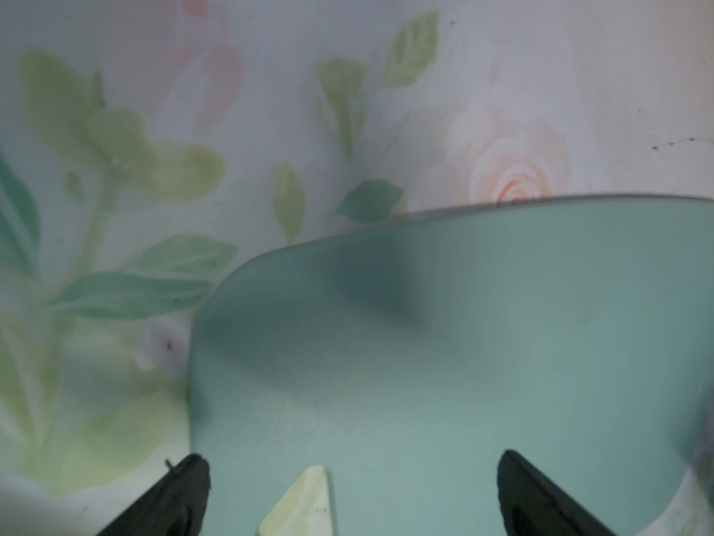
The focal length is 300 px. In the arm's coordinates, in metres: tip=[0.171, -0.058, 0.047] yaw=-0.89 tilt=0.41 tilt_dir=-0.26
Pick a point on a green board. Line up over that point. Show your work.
Green board: pixel (395, 352)
Where the gripper would land: (327, 379)
Offset right in the image ≈ 0.032 m
Offset up in the image ≈ 0.006 m
Image right, in the arm's axes = (cos(yaw), sin(yaw)) = (cos(-0.89), sin(-0.89)) = (0.629, -0.777)
Image up, in the arm's axes = (-sin(yaw), cos(yaw)) = (0.777, 0.629)
Move = offset right × image right + offset up × image up = 0.032 × (0.629, -0.777) + 0.006 × (0.777, 0.629) = (0.025, -0.021) m
Goal = tip + move = (0.171, -0.058) + (0.025, -0.021) = (0.196, -0.079) m
Distance to move = √(0.025² + (-0.021)²) = 0.033 m
Lined up already (within 0.02 m)? 0.033 ≥ 0.02, so no
